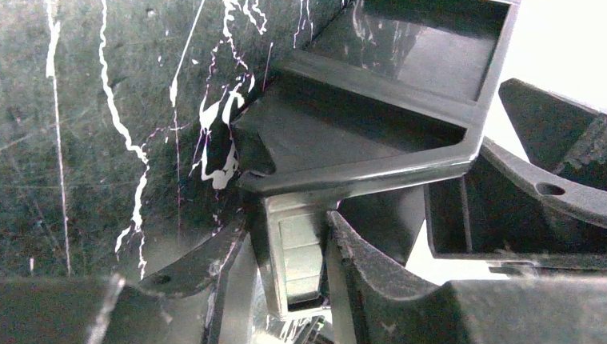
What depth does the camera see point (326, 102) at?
13.2 cm.
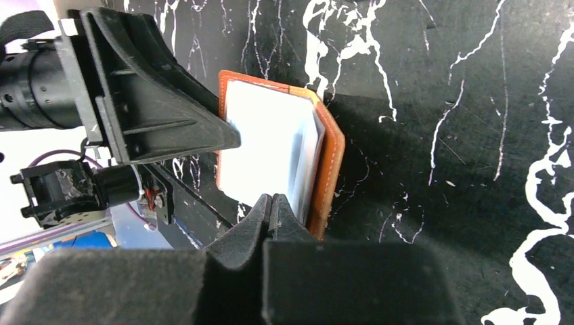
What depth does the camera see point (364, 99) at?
17.1 cm.
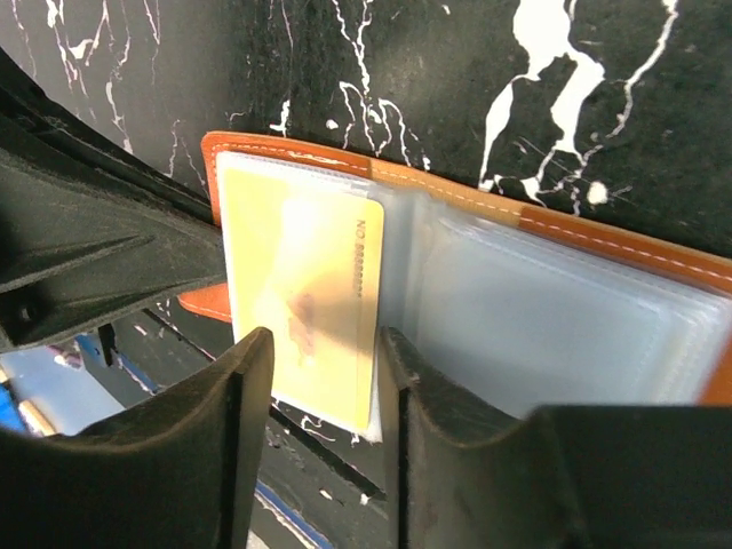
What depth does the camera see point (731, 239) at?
9.5 cm.
